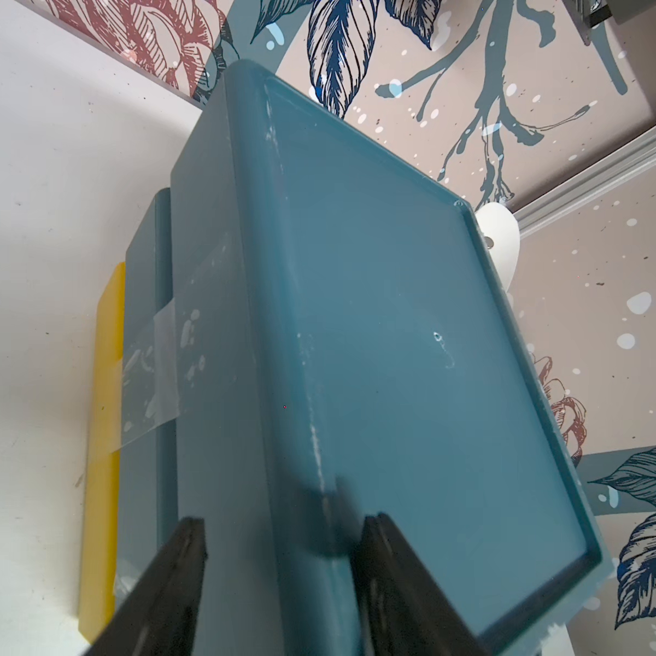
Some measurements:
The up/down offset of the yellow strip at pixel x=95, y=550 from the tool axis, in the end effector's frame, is 11 cm down.
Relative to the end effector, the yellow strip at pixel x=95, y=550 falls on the left.
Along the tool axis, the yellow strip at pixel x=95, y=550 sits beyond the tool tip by 7 cm.
